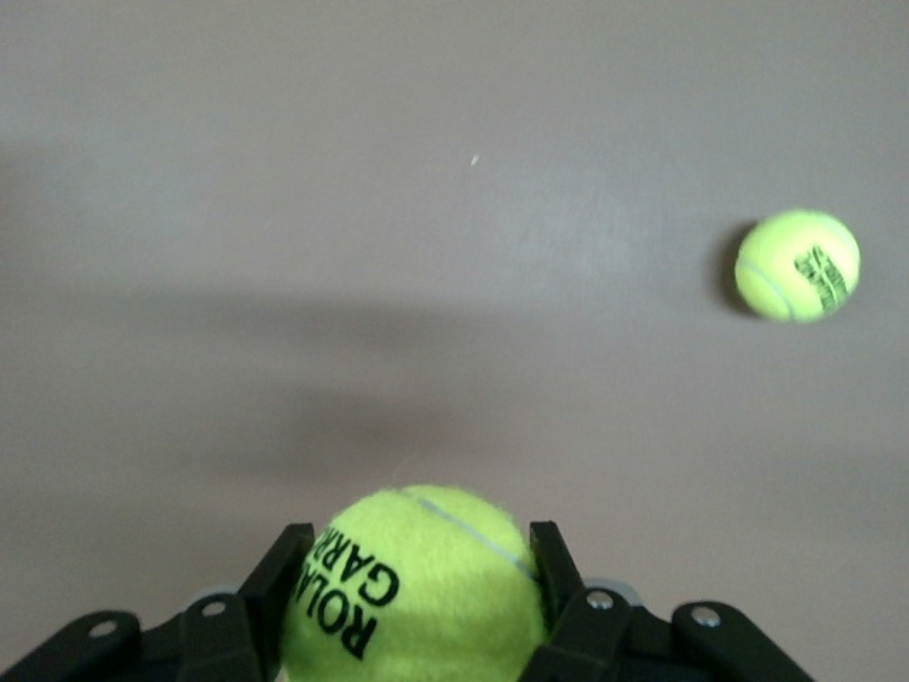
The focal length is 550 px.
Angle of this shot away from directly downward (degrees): 7
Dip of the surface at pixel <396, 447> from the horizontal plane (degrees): 0
